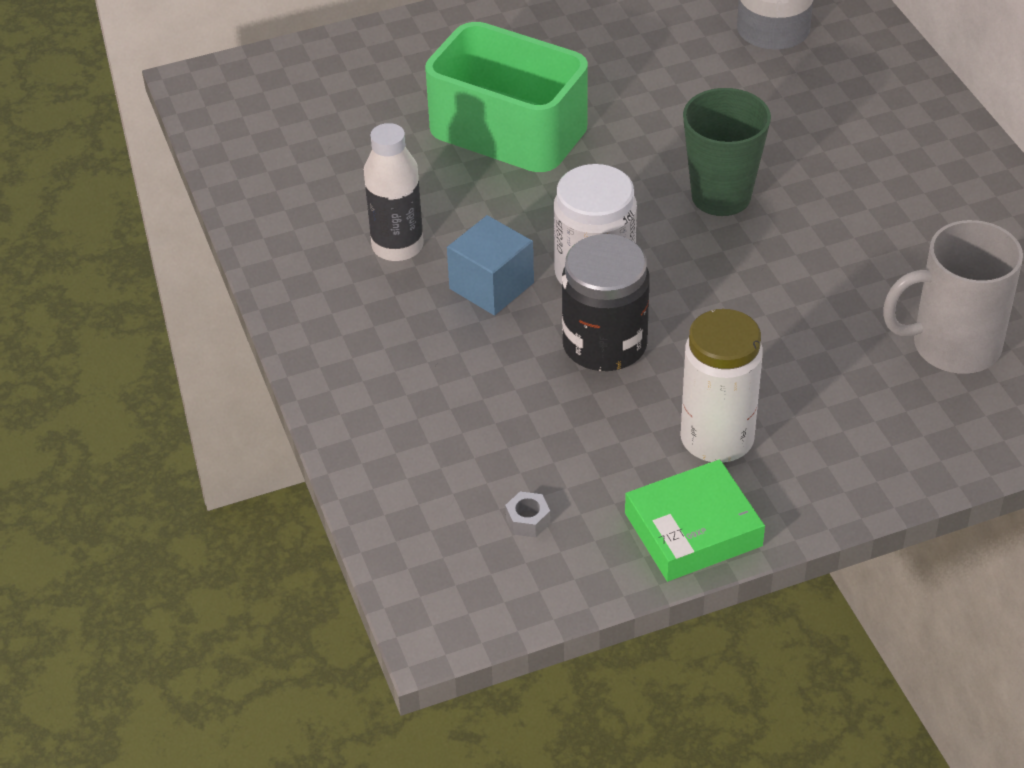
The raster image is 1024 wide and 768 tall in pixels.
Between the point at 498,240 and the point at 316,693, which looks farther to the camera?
the point at 316,693

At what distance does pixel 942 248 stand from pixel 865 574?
0.991 m

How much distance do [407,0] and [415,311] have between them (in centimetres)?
68.2

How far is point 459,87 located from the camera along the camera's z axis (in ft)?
6.206

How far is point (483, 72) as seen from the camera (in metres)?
1.993

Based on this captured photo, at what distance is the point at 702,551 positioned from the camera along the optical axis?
61.82 inches

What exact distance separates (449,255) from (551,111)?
0.192 m

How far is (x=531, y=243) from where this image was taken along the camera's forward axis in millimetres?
1775

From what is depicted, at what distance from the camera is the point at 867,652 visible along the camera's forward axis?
265.7cm

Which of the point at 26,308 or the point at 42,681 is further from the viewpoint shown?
the point at 26,308

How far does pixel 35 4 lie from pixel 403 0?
1.560 metres

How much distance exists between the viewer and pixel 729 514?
5.215ft

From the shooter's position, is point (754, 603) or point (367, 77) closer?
point (367, 77)

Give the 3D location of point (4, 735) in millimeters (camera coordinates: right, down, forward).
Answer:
(-665, 461, 2602)

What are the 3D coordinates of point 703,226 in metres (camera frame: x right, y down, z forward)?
(0.180, -0.148, 1.861)

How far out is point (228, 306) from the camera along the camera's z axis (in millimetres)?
2590

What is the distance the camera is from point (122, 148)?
11.169 feet

